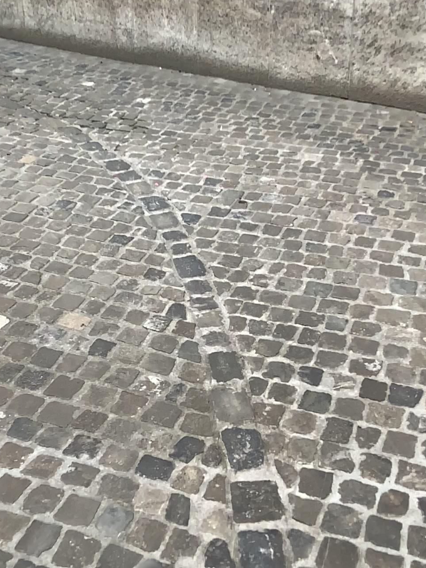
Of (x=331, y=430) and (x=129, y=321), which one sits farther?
(x=129, y=321)

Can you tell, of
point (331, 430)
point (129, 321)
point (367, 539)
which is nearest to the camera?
point (367, 539)

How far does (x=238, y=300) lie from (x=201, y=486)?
2.99 ft

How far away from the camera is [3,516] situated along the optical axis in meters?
1.78

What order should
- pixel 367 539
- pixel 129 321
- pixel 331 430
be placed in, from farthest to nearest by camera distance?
1. pixel 129 321
2. pixel 331 430
3. pixel 367 539

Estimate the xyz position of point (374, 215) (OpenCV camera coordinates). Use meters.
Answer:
(0.74, -0.32, 3.23)

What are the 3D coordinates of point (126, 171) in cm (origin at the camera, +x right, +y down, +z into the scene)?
(-46, -60, 371)

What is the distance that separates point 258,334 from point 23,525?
3.40ft

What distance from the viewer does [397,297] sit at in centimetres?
261

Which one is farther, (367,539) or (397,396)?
(397,396)

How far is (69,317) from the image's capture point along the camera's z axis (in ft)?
8.35

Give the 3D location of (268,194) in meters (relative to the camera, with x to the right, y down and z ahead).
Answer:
(0.27, -0.44, 3.47)

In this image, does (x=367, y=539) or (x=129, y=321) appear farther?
(x=129, y=321)

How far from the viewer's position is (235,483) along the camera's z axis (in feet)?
6.18

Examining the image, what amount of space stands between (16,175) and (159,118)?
1189 millimetres

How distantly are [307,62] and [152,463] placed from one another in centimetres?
363

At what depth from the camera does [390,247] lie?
116 inches

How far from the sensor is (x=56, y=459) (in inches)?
76.9

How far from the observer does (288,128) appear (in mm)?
4307

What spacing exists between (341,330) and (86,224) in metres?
1.32

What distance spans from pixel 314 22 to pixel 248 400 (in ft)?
11.1

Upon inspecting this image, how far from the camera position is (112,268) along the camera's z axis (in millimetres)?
2858

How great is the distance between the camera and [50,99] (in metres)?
4.79
